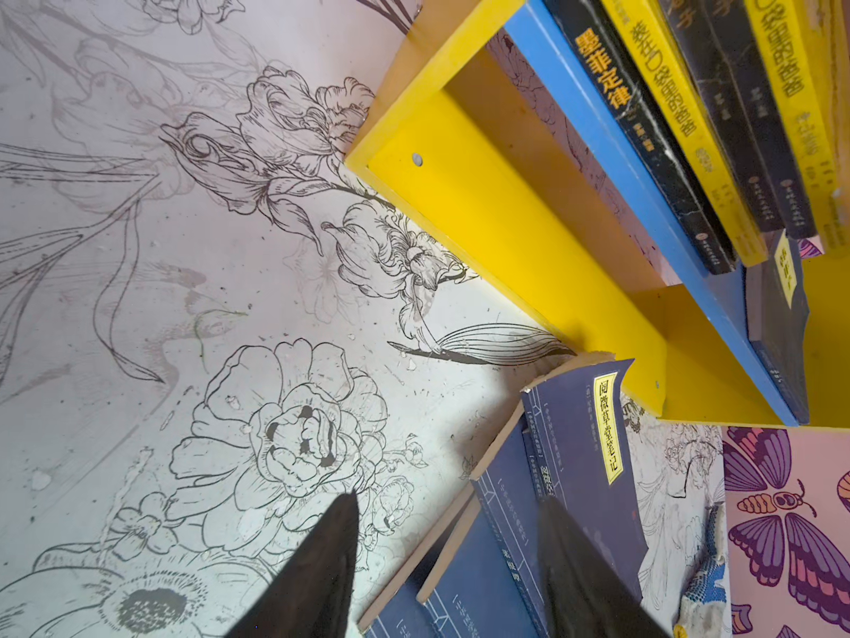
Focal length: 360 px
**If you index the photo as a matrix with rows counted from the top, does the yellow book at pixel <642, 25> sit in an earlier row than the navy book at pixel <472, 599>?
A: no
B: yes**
B

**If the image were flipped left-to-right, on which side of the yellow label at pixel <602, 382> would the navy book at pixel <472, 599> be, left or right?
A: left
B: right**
B

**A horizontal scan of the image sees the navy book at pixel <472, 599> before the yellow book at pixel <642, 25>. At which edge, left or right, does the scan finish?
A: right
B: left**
A

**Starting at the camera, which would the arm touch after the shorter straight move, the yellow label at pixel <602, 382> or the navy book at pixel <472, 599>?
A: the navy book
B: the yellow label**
A

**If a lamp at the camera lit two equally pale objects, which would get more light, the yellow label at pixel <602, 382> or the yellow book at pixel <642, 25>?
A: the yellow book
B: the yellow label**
A

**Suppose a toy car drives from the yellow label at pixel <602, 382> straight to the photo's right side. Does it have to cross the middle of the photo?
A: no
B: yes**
A

